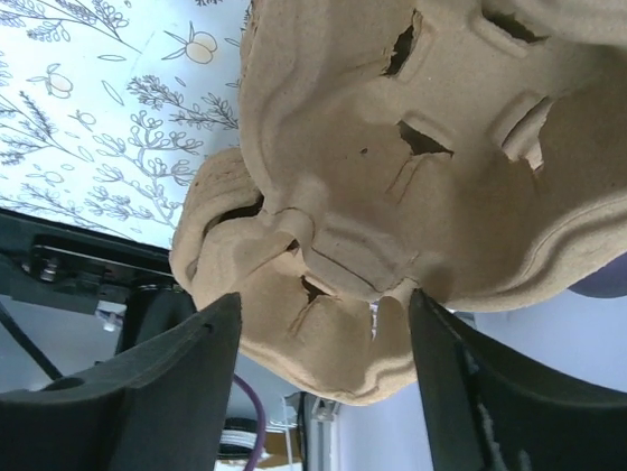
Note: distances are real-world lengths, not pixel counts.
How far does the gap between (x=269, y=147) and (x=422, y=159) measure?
0.053 metres

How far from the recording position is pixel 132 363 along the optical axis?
3.41 inches

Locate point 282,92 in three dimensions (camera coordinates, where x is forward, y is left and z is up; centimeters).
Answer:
(11.1, 0.8, 3.6)

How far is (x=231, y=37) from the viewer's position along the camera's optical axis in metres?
0.180

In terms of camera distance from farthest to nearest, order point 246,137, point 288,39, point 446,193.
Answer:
point 446,193
point 246,137
point 288,39

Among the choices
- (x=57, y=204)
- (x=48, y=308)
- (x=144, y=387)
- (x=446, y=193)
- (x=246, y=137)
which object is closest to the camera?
(x=144, y=387)

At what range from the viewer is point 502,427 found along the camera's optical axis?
7.0cm

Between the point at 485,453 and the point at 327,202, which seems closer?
the point at 485,453

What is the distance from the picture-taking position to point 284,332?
0.205 meters

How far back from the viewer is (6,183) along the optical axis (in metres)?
0.253

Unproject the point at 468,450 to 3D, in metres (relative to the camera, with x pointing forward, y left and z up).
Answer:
(0.087, -0.032, -0.044)

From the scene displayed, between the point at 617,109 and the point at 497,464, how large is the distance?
0.084 m

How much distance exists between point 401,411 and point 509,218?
1.452 ft

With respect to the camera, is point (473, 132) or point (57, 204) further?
point (57, 204)

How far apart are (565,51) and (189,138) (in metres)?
0.171

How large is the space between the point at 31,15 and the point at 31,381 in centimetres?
54.5

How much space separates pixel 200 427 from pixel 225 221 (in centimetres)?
8.2

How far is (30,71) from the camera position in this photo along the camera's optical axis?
0.194 metres

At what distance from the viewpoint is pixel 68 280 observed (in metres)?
0.341

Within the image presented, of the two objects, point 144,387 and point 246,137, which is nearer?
point 144,387

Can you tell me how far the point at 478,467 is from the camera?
0.081 meters

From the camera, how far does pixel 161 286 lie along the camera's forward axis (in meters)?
0.327

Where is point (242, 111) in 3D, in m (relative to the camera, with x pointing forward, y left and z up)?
(0.117, 0.019, 0.033)
